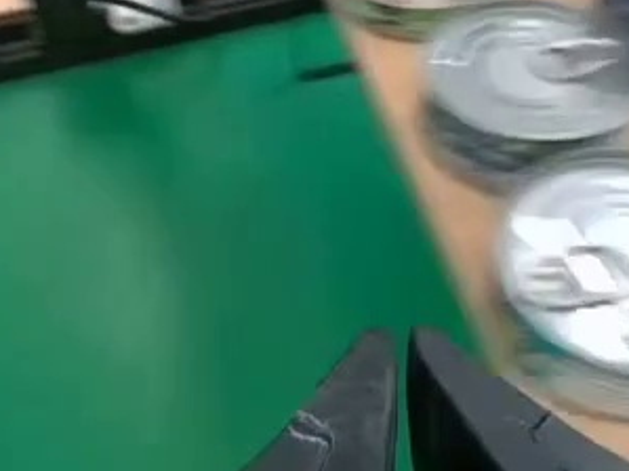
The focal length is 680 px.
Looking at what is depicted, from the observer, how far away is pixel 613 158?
0.22m

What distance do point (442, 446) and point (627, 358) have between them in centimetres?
11.6

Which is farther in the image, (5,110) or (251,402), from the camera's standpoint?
(5,110)

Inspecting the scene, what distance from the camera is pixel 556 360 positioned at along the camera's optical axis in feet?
0.62

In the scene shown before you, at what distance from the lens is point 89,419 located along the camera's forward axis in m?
0.37

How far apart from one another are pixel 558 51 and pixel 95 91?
0.40 meters

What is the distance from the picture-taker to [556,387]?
198mm

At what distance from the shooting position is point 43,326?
0.41 meters

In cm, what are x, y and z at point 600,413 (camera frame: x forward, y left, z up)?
(19.5, -8.3, -5.2)

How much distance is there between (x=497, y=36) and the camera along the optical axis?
267 millimetres

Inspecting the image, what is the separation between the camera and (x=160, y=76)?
55.9 cm

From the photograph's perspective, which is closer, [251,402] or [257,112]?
[251,402]

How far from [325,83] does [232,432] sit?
0.29 metres

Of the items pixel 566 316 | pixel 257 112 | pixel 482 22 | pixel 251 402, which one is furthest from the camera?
pixel 257 112

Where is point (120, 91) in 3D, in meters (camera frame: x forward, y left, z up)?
(0.550, 0.152, 0.114)

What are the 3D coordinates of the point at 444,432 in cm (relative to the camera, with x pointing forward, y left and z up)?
(8.0, -1.6, -2.3)

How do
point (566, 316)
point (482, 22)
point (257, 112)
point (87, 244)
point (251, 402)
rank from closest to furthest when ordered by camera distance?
point (566, 316), point (482, 22), point (251, 402), point (87, 244), point (257, 112)

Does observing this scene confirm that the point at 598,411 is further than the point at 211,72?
No

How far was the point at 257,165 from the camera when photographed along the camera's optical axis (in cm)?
48.7

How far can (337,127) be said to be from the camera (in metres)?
0.51

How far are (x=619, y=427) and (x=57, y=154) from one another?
0.44 meters

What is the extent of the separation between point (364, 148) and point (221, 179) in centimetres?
10.3

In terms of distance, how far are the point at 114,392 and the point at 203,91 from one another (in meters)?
0.26
